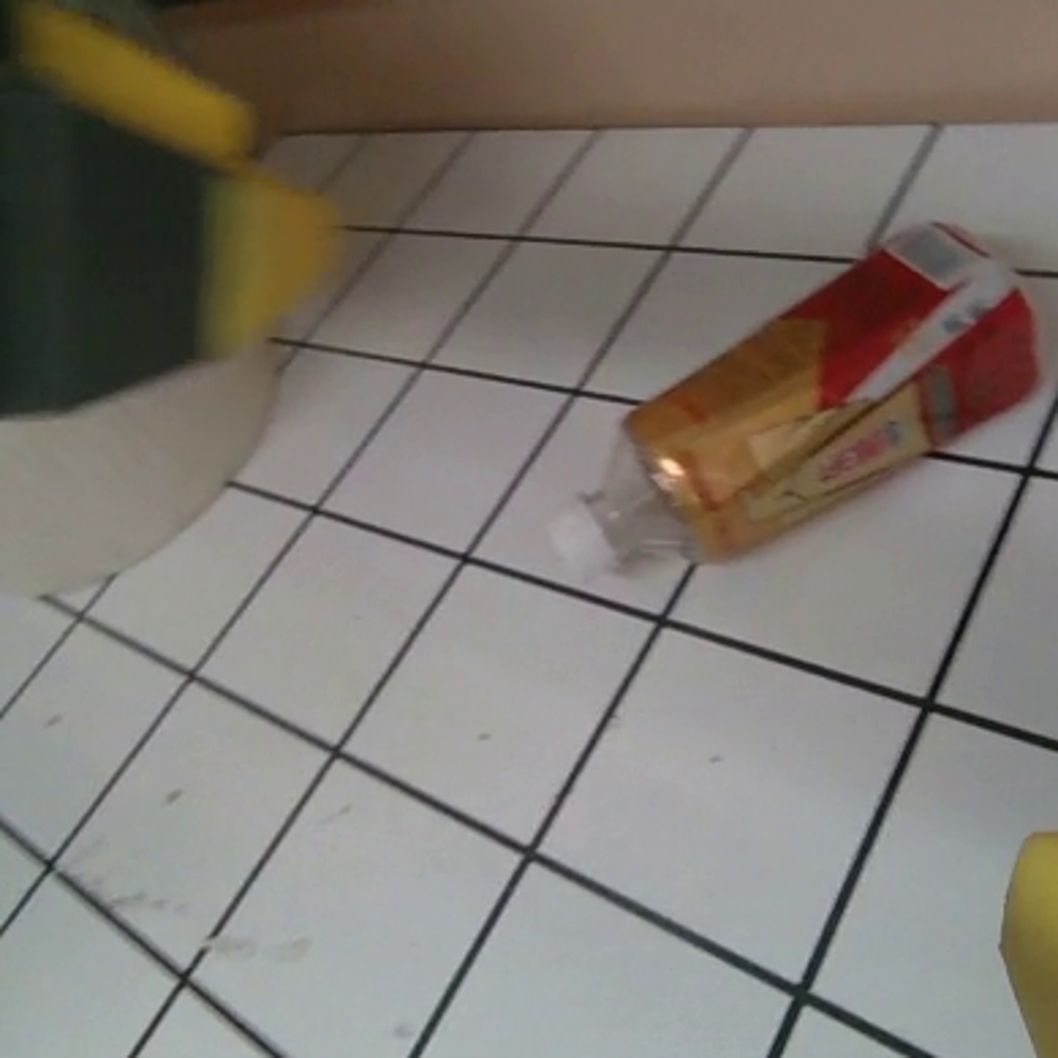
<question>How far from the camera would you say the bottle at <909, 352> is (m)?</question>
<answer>0.363 m</answer>
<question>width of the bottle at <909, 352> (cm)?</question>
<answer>6.7 cm</answer>
